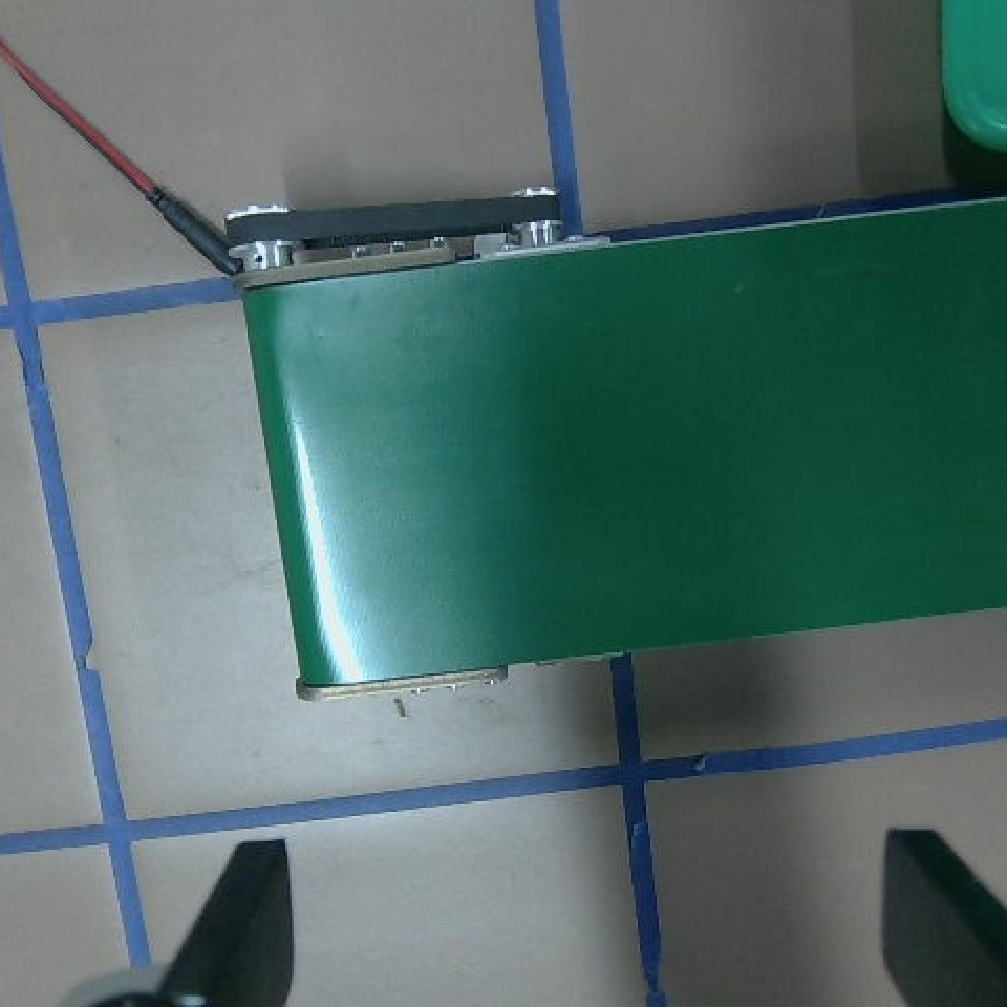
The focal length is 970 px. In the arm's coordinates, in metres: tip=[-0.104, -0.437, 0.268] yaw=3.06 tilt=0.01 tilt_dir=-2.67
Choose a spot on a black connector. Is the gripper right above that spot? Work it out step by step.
Black connector: pixel (183, 219)
Where the gripper would land: (534, 604)
Gap right in the image ≈ -0.141 m
Gap up in the image ≈ 0.155 m
Image right, in the arm's axes = (cos(yaw), sin(yaw)) = (cos(3.06), sin(3.06)) = (-0.997, 0.082)
Image up, in the arm's axes = (-sin(yaw), cos(yaw)) = (-0.082, -0.997)
Move = gap right × image right + gap up × image up = -0.141 × (-0.997, 0.082) + 0.155 × (-0.082, -0.997) = (0.128, -0.166) m
Target = tip + move = (-0.104, -0.437) + (0.128, -0.166) = (0.024, -0.603) m
Length of the move = √(0.128² + (-0.166)²) = 0.210 m
Lined up (within 0.02 m)? 0.210 ≥ 0.02, so no
